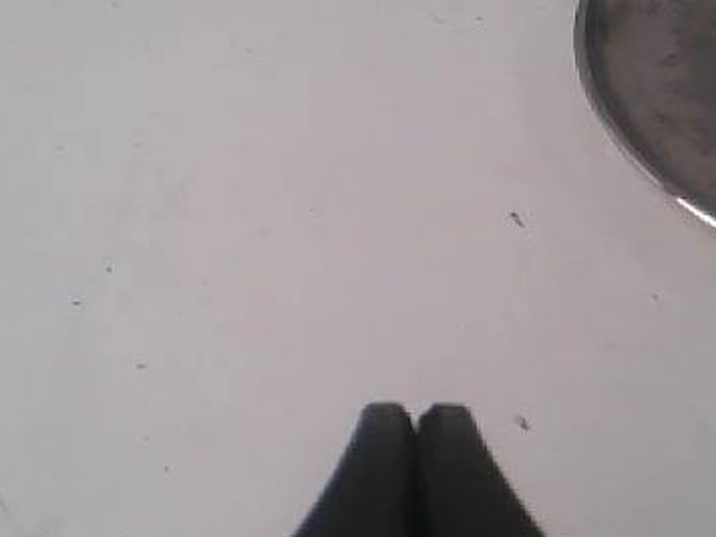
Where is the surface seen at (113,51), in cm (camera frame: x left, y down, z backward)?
(9.6, -8.6, -39.3)

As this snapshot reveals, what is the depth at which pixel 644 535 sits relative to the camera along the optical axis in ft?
0.719

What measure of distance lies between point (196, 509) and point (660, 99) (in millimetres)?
198

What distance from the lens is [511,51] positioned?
35.6 centimetres

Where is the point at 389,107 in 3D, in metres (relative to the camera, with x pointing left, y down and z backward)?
(-0.011, -0.056, -0.343)

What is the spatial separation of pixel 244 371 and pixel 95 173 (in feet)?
0.358

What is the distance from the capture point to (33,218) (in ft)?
1.070

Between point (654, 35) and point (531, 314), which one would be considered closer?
point (531, 314)

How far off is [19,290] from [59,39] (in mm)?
144

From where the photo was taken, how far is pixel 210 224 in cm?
31.3

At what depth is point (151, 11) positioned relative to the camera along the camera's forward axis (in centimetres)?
41.3

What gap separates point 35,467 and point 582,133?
0.190 metres

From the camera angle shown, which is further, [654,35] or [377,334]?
[654,35]

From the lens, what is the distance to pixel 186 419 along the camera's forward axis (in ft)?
0.853

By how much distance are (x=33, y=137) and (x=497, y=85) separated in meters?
0.166

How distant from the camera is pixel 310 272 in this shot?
0.291 metres

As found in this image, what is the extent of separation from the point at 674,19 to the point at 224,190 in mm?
176

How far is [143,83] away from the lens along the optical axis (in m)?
0.374

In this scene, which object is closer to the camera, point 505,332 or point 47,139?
point 505,332

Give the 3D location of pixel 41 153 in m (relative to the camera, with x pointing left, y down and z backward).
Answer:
(0.110, -0.040, -0.350)

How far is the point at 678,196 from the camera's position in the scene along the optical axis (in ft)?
0.947
